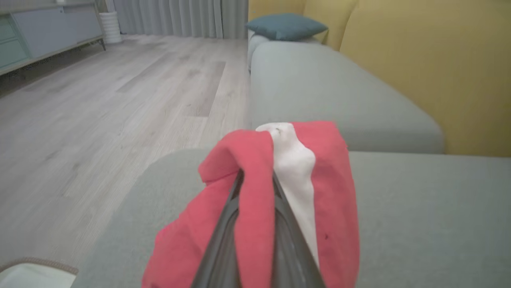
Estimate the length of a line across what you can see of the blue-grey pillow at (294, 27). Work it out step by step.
Physical span ≈ 62.2 cm
Opposite edges: (246, 27), (327, 27)
Apparent span = 327 - 246 = 81 px
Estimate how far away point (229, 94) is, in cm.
144.6
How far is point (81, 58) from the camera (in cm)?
197.7
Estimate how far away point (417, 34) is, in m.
0.72
